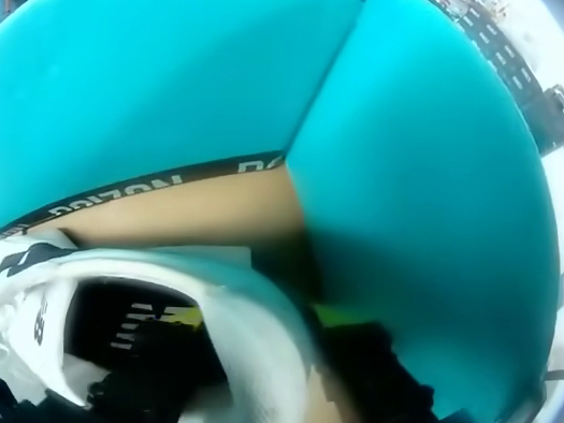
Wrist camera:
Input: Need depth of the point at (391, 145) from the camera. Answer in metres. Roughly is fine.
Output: 0.07 m
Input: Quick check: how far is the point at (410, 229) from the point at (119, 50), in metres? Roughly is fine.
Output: 0.12 m
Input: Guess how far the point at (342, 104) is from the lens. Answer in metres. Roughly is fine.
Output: 0.09 m
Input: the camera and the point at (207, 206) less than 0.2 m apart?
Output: yes
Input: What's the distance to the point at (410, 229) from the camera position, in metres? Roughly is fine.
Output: 0.07 m
